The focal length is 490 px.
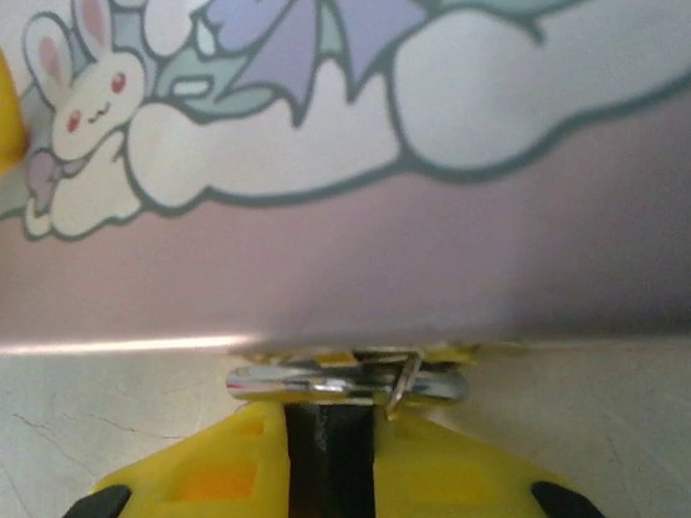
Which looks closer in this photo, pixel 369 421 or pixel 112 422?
pixel 369 421

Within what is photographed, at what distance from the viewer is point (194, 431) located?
125mm

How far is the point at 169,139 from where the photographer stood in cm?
4.1

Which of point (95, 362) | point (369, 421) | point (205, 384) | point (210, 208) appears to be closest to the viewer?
point (210, 208)

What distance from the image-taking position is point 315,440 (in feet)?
0.267

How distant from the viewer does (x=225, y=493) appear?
71 mm

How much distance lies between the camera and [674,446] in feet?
0.263

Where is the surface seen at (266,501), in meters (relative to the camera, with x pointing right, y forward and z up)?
(-0.010, 0.061, -0.030)

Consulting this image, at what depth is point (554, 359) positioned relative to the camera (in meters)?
0.090

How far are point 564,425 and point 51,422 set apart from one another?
5.89 inches

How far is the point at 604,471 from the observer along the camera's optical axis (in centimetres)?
8.4

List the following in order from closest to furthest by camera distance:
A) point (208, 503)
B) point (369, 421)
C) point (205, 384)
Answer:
1. point (208, 503)
2. point (369, 421)
3. point (205, 384)

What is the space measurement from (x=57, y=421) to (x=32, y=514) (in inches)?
1.13

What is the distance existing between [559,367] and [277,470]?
54mm

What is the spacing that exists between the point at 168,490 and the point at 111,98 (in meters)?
0.051

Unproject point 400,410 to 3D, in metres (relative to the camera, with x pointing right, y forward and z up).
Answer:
(0.010, 0.086, -0.026)

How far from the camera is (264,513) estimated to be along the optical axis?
0.059 m

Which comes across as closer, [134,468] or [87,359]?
[134,468]

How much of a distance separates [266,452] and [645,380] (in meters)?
0.063

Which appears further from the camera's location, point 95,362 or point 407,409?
point 95,362

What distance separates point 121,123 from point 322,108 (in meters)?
0.022

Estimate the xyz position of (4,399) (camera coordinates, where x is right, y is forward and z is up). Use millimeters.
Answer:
(-121, 167, -50)

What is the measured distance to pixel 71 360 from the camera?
15.4cm
